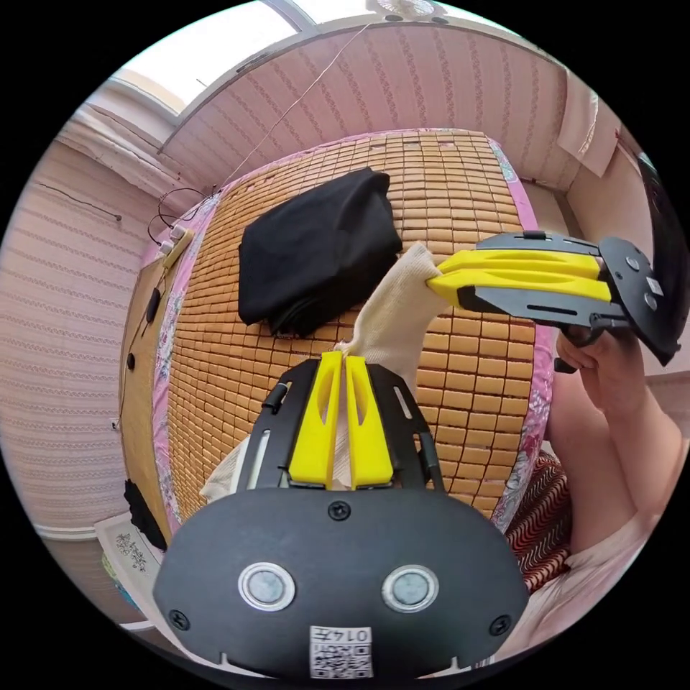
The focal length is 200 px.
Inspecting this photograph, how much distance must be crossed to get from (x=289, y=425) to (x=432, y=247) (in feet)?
1.168

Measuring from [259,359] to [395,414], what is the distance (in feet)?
1.292

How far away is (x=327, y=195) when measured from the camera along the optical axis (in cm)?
33.3

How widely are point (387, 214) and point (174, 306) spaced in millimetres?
855

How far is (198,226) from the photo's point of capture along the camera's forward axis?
65.7 centimetres

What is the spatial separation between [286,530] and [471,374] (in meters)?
0.305

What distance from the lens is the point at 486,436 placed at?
249 millimetres

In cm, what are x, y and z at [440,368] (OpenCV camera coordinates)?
(14.0, 2.4, 28.8)

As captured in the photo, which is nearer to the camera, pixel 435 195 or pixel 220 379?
pixel 435 195

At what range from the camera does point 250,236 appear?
393 mm

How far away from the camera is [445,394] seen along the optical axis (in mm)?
280

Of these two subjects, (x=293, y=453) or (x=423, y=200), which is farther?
(x=423, y=200)

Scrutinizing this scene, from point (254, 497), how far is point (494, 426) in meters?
0.327

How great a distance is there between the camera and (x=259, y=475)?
5.7cm

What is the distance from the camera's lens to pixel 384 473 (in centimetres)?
6.1

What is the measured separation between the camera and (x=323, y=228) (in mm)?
316

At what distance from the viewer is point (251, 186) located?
1.784 ft

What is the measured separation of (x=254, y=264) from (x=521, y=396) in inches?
21.49

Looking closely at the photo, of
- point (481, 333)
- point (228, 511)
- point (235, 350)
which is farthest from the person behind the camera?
point (235, 350)

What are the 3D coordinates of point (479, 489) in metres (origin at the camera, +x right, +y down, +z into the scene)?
(0.211, 0.220, 0.237)

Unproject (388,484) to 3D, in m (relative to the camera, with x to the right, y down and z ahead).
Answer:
(0.014, 0.045, 0.060)

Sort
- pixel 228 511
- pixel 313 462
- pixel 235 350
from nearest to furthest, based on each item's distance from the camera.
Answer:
pixel 228 511
pixel 313 462
pixel 235 350
